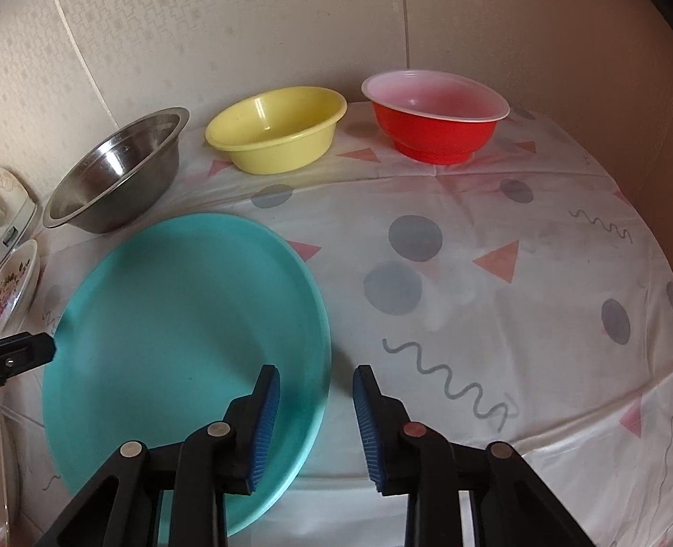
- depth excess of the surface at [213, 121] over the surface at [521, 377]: 10 cm.
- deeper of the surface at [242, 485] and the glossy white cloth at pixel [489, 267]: The glossy white cloth at pixel [489, 267].
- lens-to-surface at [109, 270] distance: 17 cm.
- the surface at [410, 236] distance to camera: 17 cm.
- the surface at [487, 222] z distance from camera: 17 cm.
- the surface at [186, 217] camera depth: 19 cm.
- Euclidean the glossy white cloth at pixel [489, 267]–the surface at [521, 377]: 6 cm.
